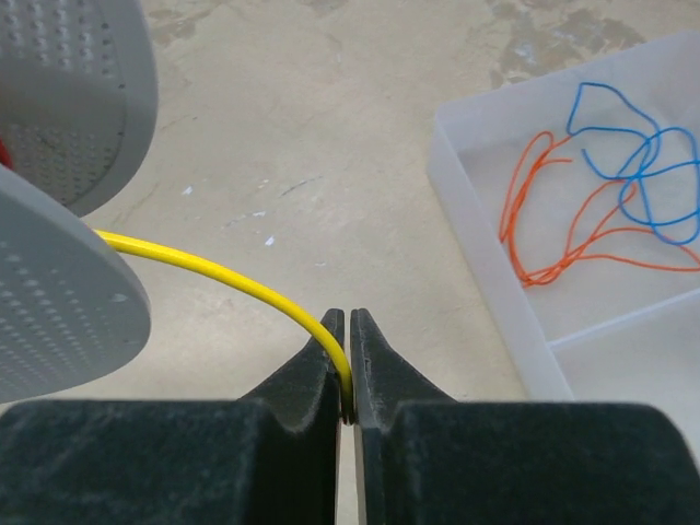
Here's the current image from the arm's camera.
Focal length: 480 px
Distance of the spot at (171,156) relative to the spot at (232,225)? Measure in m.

0.074 m

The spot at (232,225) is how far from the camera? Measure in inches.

12.4 in

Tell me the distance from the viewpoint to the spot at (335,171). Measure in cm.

32.5 cm

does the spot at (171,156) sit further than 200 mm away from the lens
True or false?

true

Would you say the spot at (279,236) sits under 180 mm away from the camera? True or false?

false

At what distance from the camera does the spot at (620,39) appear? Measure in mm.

352 mm

